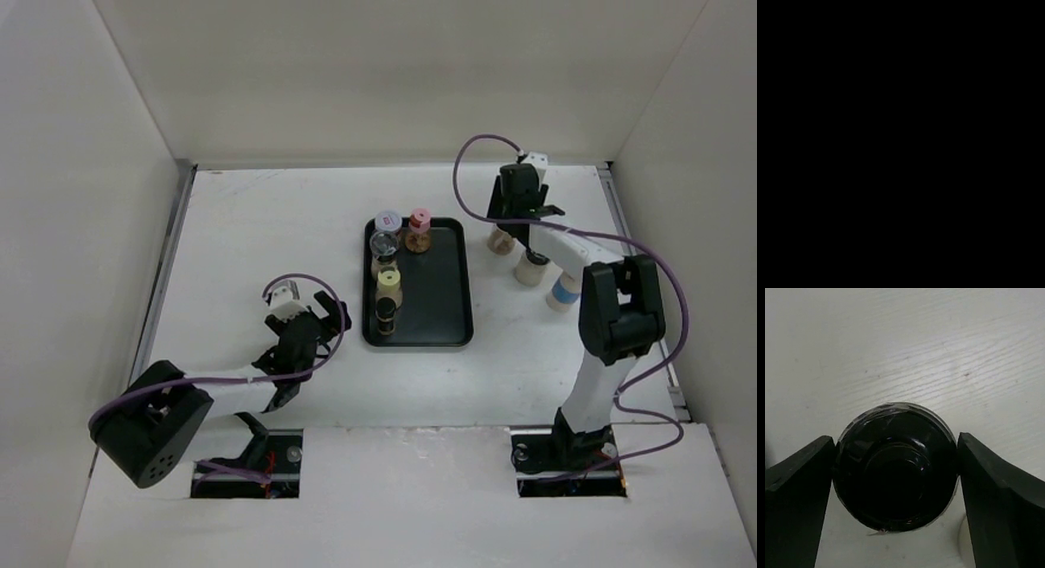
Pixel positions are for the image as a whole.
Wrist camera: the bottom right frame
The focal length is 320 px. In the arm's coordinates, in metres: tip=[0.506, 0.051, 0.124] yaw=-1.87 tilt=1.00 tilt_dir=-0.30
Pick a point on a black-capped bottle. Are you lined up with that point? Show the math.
Black-capped bottle: pixel (895, 483)
Going straight down, the gripper lands at: (895, 442)
Error right in the picture ≈ 0.001 m
Error up in the picture ≈ -0.016 m
Picture right, in the arm's axes = (cos(yaw), sin(yaw)) = (cos(-1.87), sin(-1.87)) = (-0.295, -0.956)
Picture up, in the arm's axes = (-sin(yaw), cos(yaw)) = (0.956, -0.295)
Move = error right × picture right + error up × picture up = 0.001 × (-0.295, -0.956) + (-0.016) × (0.956, -0.295) = (-0.016, 0.004) m
New position = tip + move = (0.506, 0.051) + (-0.016, 0.004) = (0.490, 0.055) m
Distance to move = √((-0.016)² + 0.004²) = 0.016 m
Lined up (within 0.02 m)? 0.016 < 0.02, so yes
